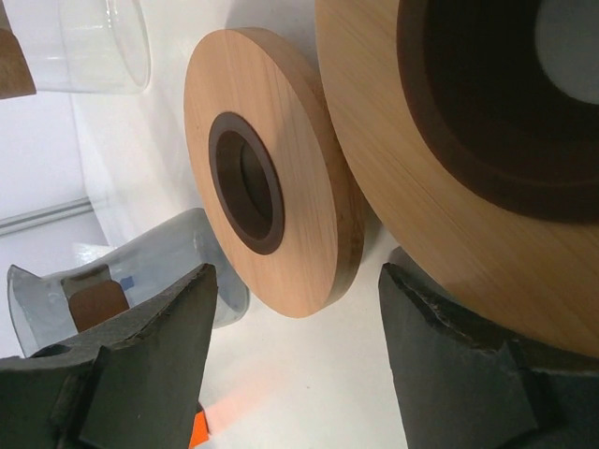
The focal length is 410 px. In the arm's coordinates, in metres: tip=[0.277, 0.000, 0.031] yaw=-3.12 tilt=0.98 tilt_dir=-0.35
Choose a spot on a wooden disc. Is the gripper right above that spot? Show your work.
Wooden disc: at (286, 208)
Where the gripper would land: (302, 268)
Offset right in the picture ≈ -0.010 m
Offset up in the picture ≈ 0.021 m
Picture right, in the arm's axes = (cos(yaw), sin(yaw)) = (cos(-3.12), sin(-3.12)) = (-1.000, -0.022)
Picture up, in the arm's axes = (-sin(yaw), cos(yaw)) = (0.022, -1.000)
Move = offset right × picture right + offset up × picture up = -0.010 × (-1.000, -0.022) + 0.021 × (0.022, -1.000) = (0.010, -0.021) m
Goal = tip + move = (0.277, 0.000) + (0.010, -0.021) = (0.287, -0.021) m
Length of the move = √(0.010² + (-0.021)²) = 0.023 m
Lined up (within 0.02 m)? 0.023 ≥ 0.02, so no
